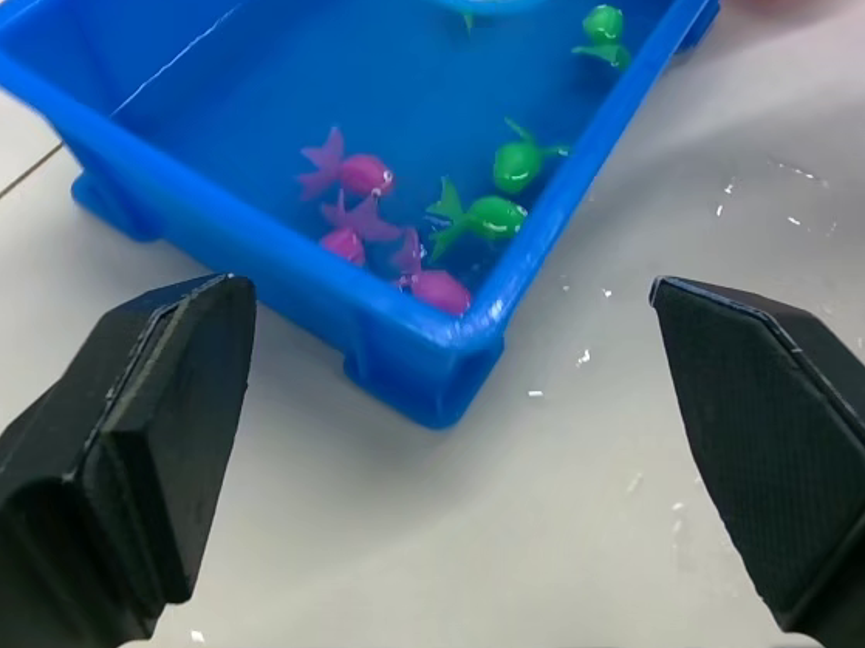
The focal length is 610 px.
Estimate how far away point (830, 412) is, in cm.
6.1
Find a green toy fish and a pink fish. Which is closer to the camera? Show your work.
Green toy fish: pixel (604, 23), depth ~ 27.2 cm
Pink fish: pixel (364, 220), depth ~ 23.5 cm
Compare the depths: 23.5 < 27.2
Answer: pink fish
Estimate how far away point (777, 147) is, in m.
0.298
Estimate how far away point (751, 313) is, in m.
0.075
